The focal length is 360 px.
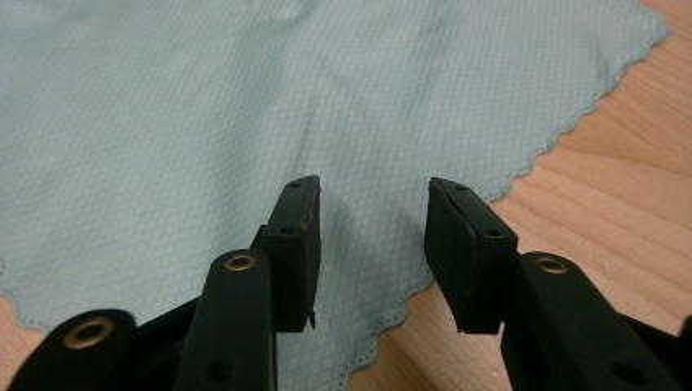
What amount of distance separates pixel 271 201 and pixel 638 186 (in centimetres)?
12.5

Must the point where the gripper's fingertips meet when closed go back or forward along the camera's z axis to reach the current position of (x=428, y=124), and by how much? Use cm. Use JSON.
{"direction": "forward", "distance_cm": 1.9}

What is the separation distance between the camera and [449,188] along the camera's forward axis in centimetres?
9.2

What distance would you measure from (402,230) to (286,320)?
51mm

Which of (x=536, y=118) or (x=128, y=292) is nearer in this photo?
(x=128, y=292)

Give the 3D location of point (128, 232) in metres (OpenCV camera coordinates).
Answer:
(-0.069, 0.011, 0.112)

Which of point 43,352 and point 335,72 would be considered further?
point 335,72

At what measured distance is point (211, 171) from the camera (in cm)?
12.0

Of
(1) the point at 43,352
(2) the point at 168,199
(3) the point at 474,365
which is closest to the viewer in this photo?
(1) the point at 43,352

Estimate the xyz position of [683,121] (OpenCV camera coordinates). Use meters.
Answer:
(0.128, -0.029, 0.134)

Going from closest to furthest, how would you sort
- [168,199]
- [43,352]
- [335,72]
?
[43,352], [168,199], [335,72]

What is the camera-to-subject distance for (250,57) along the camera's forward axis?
0.468 feet

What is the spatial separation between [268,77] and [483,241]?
10.5 centimetres

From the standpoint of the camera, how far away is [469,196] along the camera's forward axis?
0.09 m

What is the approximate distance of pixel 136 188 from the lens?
118mm

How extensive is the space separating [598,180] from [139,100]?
16.9cm

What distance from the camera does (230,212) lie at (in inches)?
4.47

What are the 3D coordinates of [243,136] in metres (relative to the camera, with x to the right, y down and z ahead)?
(-0.036, -0.022, 0.125)

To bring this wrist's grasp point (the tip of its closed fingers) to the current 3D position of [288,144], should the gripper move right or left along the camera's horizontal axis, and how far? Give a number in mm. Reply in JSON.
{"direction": "left", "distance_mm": 29}

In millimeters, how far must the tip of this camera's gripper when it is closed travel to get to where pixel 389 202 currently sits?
10

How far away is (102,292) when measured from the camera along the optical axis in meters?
0.10

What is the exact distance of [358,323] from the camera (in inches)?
3.95

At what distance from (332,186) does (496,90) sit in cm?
7.8

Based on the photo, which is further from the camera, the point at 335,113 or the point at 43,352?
the point at 335,113

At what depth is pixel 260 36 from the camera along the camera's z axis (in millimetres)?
148

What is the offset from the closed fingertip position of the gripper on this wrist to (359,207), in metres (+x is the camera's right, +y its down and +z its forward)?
(-0.004, -0.005, 0.003)

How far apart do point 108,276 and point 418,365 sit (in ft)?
0.31
